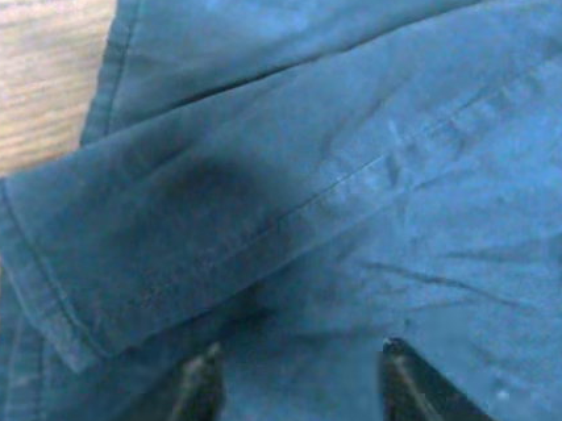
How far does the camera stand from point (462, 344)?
0.175 meters

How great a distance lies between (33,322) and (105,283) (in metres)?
0.029

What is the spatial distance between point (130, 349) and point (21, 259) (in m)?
0.052

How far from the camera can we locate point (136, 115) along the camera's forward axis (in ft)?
0.660

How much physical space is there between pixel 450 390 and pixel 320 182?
0.115 meters

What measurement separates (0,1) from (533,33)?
0.263 m

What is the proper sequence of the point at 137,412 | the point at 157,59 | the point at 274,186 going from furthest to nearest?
the point at 157,59
the point at 274,186
the point at 137,412

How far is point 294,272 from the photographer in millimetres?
176

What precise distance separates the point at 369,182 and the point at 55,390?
147 millimetres

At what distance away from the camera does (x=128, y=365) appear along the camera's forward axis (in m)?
0.167

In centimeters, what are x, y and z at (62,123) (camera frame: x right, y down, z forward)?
(-10.3, -4.2, 20.7)

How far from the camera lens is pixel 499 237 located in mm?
188

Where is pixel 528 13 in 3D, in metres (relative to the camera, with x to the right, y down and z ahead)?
(0.114, -0.091, 0.189)

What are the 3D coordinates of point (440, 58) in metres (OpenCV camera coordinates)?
(0.070, -0.067, 0.184)

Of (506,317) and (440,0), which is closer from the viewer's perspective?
(506,317)

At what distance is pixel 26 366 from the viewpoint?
0.169 metres

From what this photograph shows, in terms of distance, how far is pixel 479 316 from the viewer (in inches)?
7.03

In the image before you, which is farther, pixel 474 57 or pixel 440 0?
pixel 440 0

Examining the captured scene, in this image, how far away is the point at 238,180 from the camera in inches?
6.82

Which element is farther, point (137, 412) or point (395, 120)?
point (395, 120)

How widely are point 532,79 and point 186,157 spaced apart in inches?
6.16

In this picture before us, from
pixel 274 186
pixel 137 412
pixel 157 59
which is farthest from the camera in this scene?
pixel 157 59

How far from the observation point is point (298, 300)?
0.580 feet
